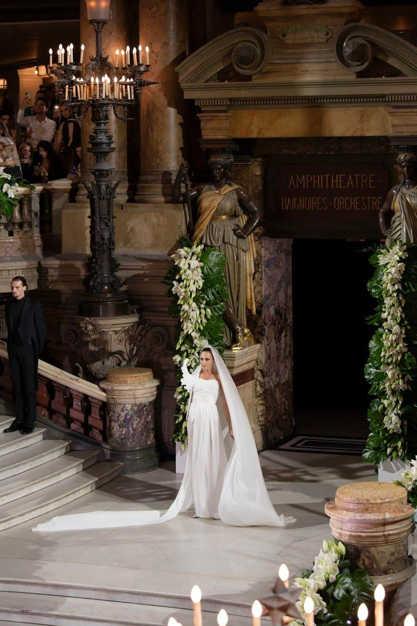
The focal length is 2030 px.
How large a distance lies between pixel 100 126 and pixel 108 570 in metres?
6.15

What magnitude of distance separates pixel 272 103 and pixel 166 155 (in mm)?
1849

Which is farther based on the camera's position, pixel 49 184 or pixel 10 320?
pixel 49 184

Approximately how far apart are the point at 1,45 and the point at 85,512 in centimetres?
1182

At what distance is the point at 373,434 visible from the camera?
19.1 m

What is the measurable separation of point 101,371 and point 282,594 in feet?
52.4

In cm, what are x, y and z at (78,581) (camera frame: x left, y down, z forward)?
(99, 203, 1536)

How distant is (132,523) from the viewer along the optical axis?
17.9 m

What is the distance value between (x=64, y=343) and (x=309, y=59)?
4478 mm

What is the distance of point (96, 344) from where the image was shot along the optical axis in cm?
2193

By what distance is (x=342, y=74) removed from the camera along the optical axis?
20.8 m

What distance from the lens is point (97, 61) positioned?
1994cm

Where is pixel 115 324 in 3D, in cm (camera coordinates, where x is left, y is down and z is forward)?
(99, 12, 2156)

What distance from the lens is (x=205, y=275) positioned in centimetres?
2060

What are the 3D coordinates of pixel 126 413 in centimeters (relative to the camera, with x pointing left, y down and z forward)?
(84, 104, 2098)

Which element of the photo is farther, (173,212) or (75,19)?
(75,19)

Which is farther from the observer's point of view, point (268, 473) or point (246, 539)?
point (268, 473)

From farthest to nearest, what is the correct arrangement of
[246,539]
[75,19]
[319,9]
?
[75,19] → [319,9] → [246,539]

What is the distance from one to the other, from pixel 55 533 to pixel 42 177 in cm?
784

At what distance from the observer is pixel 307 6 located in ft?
68.3

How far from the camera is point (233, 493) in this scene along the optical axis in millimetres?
17780

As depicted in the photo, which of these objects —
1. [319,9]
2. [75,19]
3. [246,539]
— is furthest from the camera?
[75,19]

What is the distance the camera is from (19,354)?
1997 cm
